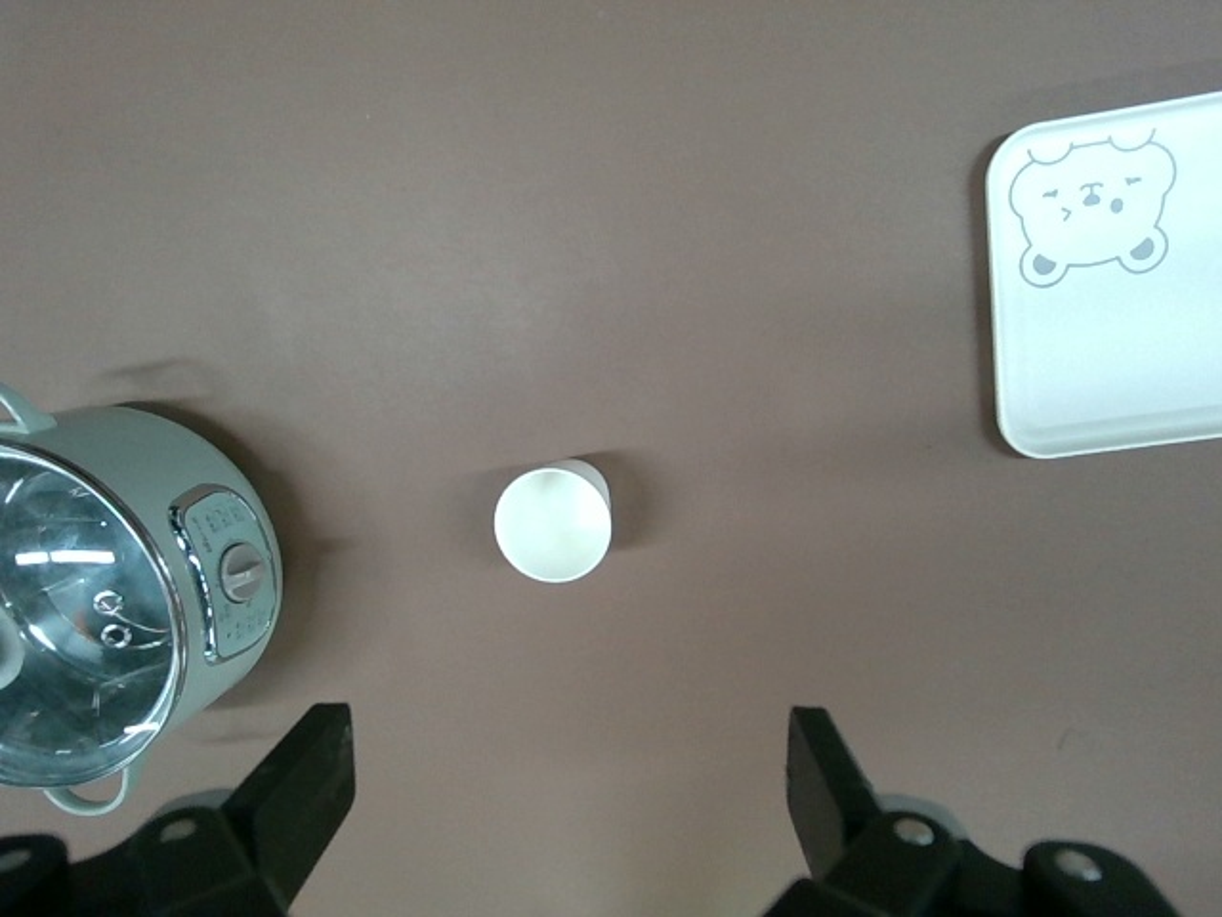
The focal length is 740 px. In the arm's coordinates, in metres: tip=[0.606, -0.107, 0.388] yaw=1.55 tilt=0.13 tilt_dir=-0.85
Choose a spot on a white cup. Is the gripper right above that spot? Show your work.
White cup: pixel (554, 514)
Spot straight below the gripper: (653, 458)
Offset right in the picture ≈ -0.061 m
Offset up in the picture ≈ -0.023 m
Picture right, in the arm's axes = (cos(yaw), sin(yaw)) = (cos(1.55), sin(1.55)) = (0.021, 1.000)
Picture up, in the arm's axes = (-sin(yaw), cos(yaw)) = (-1.000, 0.021)
Move = offset right × picture right + offset up × picture up = -0.061 × (0.021, 1.000) + (-0.023) × (-1.000, 0.021) = (0.022, -0.061) m
New position = tip + move = (0.606, -0.107) + (0.022, -0.061) = (0.628, -0.168) m
Distance to move = √(0.022² + (-0.061)²) = 0.065 m
Lined up (within 0.02 m)? 0.065 ≥ 0.02, so no
